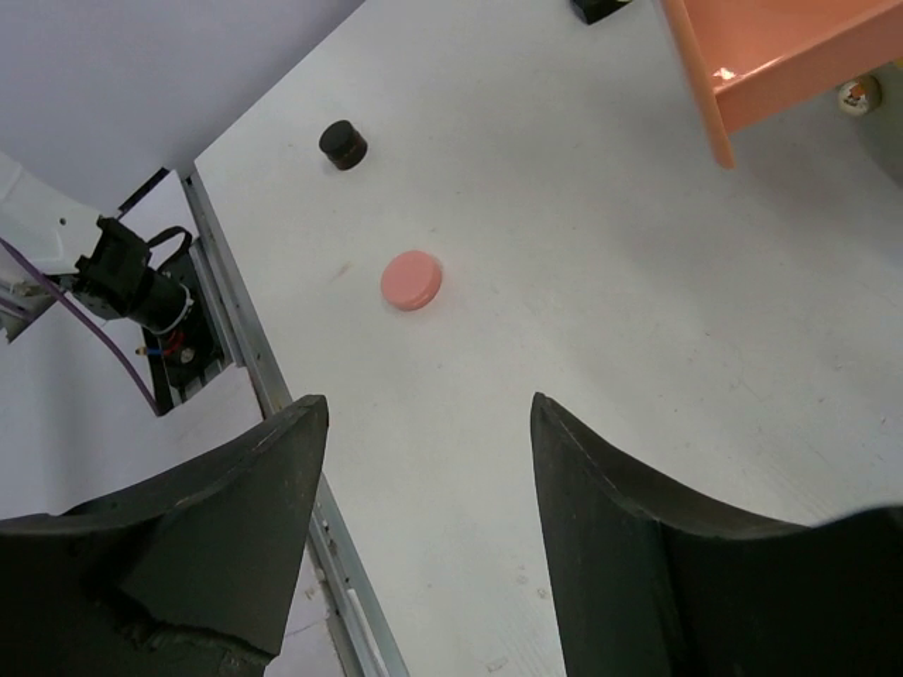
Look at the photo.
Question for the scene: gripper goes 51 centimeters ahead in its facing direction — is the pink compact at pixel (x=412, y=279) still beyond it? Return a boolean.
false

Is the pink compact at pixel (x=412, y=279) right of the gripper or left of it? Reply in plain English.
To line up with the pink compact at pixel (x=412, y=279), the gripper must shift left.

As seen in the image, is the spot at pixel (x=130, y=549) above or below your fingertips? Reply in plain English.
The spot at pixel (x=130, y=549) appears below the fingertips in the image.

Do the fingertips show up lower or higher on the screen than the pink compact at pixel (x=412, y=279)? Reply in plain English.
In the frame, the fingertips appear lower than the pink compact at pixel (x=412, y=279).

